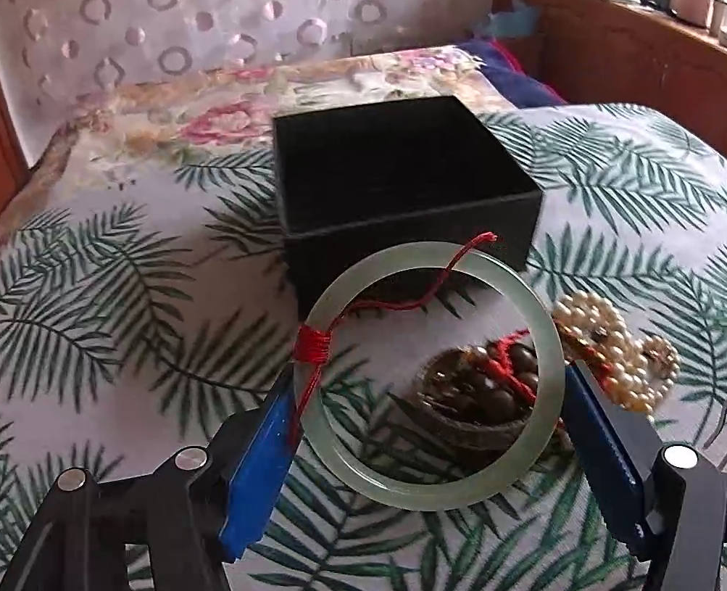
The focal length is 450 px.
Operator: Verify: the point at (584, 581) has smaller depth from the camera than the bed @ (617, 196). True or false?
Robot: true
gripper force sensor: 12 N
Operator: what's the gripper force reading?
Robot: The gripper force sensor reads 12 N.
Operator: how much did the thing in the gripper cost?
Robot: Can't tell its price from a photo.
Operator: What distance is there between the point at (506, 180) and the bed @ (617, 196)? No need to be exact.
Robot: approximately 12 centimetres
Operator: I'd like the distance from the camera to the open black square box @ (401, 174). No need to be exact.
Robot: approximately 29 centimetres
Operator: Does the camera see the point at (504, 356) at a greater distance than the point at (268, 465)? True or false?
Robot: true
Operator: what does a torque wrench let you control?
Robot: It lets you control how tightly a bolt or nut is turned.
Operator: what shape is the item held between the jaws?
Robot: It's a round ring with an open middle.
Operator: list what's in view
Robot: pale green bangle, red cord, black box, brown beads, pearl-like beads, leaf-print fabric, gripper jaws
